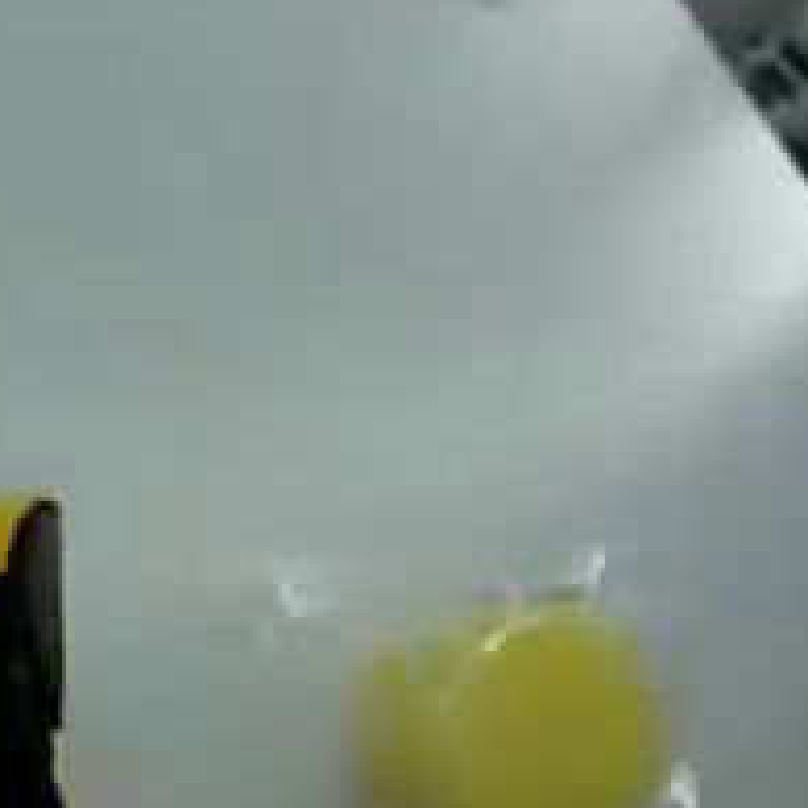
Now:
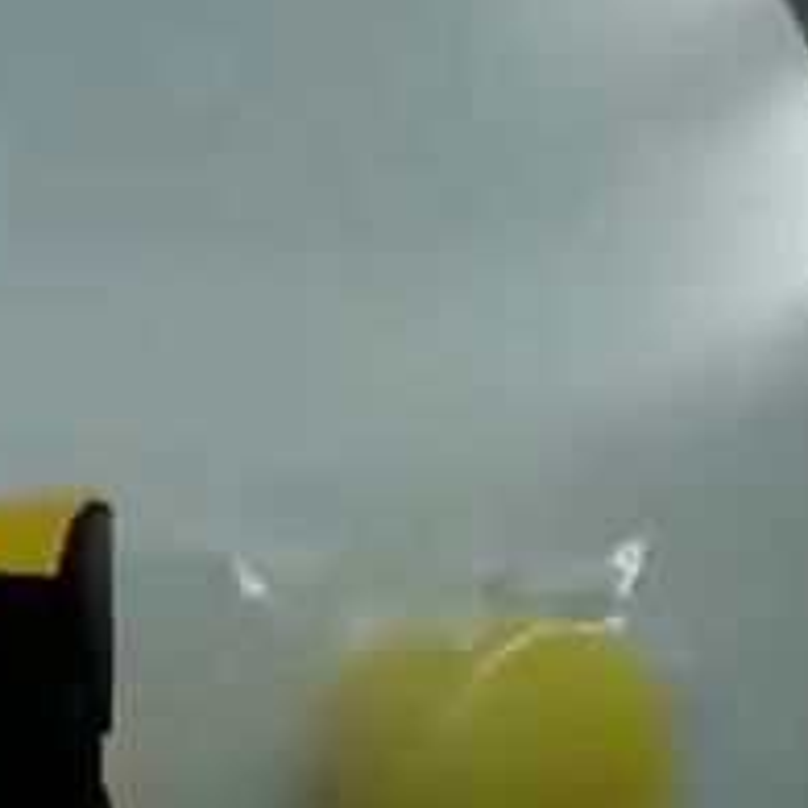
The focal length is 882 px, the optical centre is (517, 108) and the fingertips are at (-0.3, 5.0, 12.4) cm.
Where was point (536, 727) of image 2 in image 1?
[534, 699]
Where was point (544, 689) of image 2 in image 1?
[537, 666]
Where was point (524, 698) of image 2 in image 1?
[519, 674]
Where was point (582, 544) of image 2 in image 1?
[569, 554]
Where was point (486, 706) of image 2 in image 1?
[485, 684]
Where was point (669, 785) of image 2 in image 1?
[666, 737]
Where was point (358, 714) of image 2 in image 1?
[373, 701]
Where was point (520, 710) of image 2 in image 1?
[517, 685]
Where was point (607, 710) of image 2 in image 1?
[597, 679]
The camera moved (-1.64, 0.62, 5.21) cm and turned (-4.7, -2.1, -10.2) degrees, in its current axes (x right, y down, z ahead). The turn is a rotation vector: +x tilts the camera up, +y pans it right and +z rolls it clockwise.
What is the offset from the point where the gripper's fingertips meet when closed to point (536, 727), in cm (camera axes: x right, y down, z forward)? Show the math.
Match in image 1: (534, 699)
Lens distortion: noticeable, but triangulation still works here
Without the rotation = (534, 699) rotated by (4.7, 2.1, 10.2) degrees = (471, 596)
Shift in y = 596 − 727 = -131 px
Pixels from centre = 596 − 108 = 488 px
Depth = (focal length × move down − pixels from centre × move ahead) / shift = (882 × 0.62 − 488 × 5.21) / (-131) = (546.84 − 2542.48) / (-131) = -1995.64 / (-131) = 15.2 cm
Right of the camera ≈ 0.4 cm
Down from the camera ≈ 13.0 cm
Offset = (right, down, depth) − fingertips = (0.4, 13.0, 15.2) − (-0.3, 5.0, 12.4) = (0.7, 8.0, 2.8) cm
If I closed now, would that point be between the fingertips? no
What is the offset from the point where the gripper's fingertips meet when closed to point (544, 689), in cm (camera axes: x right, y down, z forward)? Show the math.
Match in image 1: (537, 666)
Lens distortion: noticeable, but triangulation still works here
Without the rotation = (537, 666) rotated by (4.7, 2.1, 10.2) degrees = (479, 567)
Shift in y = 567 − 689 = -122 px
Pixels from centre = 567 − 108 = 459 px
Depth = (focal length × move down − pixels from centre × move ahead) / shift = (882 × 0.62 − 459 × 5.21) / (-122) = (546.84 − 2391.39) / (-122) = -1844.55 / (-122) = 15.1 cm
Right of the camera ≈ 0.6 cm
Down from the camera ≈ 11.8 cm
Offset = (right, down, depth) − fingertips = (0.6, 11.8, 15.1) − (-0.3, 5.0, 12.4) = (0.9, 6.8, 2.7) cm
If I closed now, would that point be between the fingertips? no
